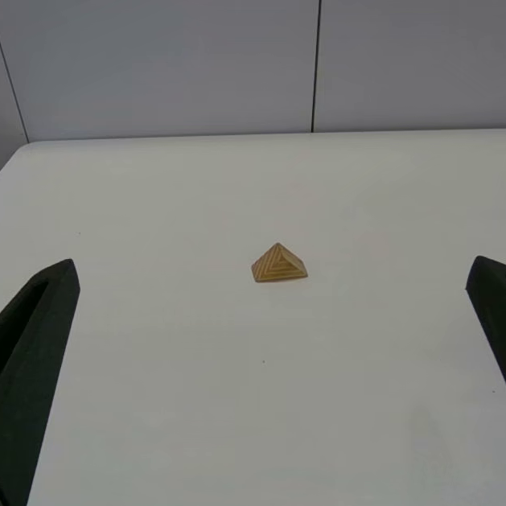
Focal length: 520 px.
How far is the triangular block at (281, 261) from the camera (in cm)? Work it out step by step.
Physical span: about 4.3 cm
Endpoints: (252, 265), (300, 259)
Span in pixels = sqrt((300 - 252)^2 + (265 - 259)^2) = 48 px
Depth = focal length * physical span / span in pixels = 520 * 4.3 / 48 = 46.6 cm
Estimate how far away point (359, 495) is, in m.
0.305
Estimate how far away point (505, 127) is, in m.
0.711
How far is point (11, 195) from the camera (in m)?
0.598
